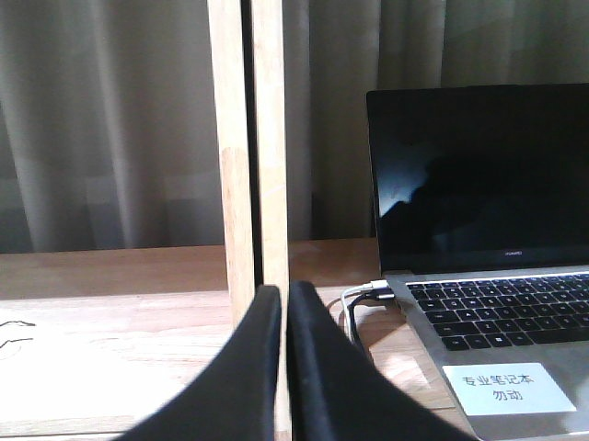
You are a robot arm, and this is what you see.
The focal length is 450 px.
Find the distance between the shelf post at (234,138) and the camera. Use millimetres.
Roughly 274 millimetres from the viewpoint.
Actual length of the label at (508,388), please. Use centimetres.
Maybe 7.9 centimetres.
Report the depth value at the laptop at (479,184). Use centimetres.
About 51.7 centimetres from the camera.
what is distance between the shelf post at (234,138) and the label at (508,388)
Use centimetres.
About 26.9 centimetres apart.
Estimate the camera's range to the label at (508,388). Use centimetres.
The depth is 33.7 centimetres.
